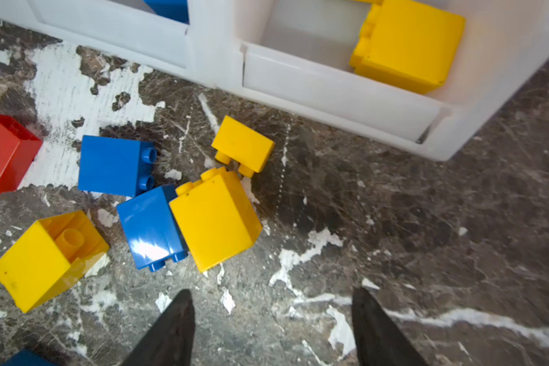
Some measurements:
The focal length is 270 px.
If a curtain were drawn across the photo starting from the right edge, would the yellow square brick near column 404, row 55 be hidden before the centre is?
yes

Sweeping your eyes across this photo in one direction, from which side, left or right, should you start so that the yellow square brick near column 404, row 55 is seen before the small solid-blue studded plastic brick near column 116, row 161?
right

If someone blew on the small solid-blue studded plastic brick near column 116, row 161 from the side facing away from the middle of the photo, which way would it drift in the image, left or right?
right

